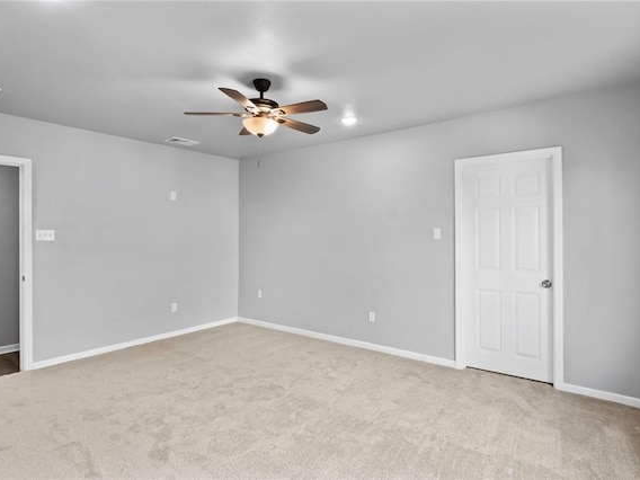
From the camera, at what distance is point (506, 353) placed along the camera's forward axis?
3757 millimetres

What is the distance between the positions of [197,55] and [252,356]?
3066 millimetres

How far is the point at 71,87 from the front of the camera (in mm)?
3186

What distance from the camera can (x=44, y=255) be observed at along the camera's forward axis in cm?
418

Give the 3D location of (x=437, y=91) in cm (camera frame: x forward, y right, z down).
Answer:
(325, 97, -122)

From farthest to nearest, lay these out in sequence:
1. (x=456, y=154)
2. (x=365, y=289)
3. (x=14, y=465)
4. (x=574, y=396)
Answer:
1. (x=365, y=289)
2. (x=456, y=154)
3. (x=574, y=396)
4. (x=14, y=465)

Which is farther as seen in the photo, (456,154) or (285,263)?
(285,263)

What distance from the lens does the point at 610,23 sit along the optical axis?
2.19 meters

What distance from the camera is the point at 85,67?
282 centimetres

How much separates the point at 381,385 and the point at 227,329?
2.80 m

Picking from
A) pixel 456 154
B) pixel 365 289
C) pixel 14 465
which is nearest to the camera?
pixel 14 465

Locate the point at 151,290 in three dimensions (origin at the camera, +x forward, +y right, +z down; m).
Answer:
(5.10, -2.14, 0.64)

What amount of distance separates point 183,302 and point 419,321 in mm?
3171

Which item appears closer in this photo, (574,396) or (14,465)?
(14,465)

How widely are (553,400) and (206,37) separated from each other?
3676 millimetres

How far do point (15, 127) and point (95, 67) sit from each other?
1.82 m

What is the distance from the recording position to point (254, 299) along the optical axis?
594 cm

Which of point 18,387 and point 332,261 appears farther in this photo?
point 332,261

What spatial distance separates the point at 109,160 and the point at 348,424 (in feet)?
12.9

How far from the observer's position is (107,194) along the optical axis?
15.3ft

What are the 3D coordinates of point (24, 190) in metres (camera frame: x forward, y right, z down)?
(4.05, -2.97, -0.49)

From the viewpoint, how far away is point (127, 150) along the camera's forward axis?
486 centimetres

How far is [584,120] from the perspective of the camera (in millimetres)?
3276
